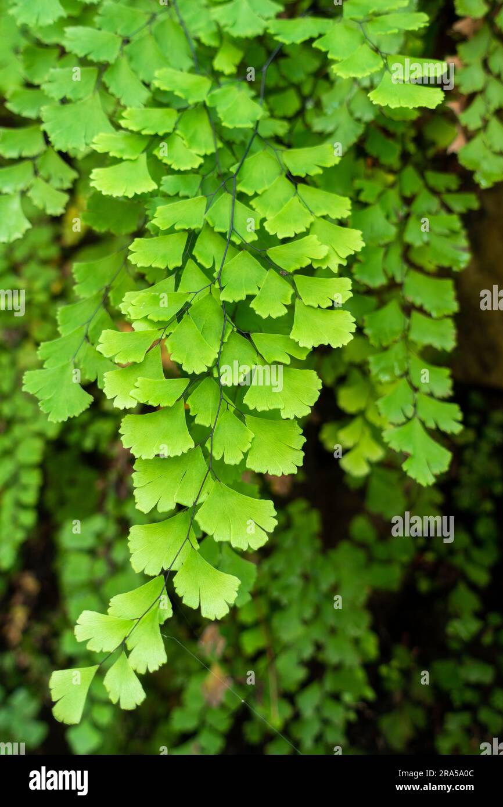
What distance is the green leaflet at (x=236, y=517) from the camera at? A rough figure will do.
I'd estimate 16 centimetres.

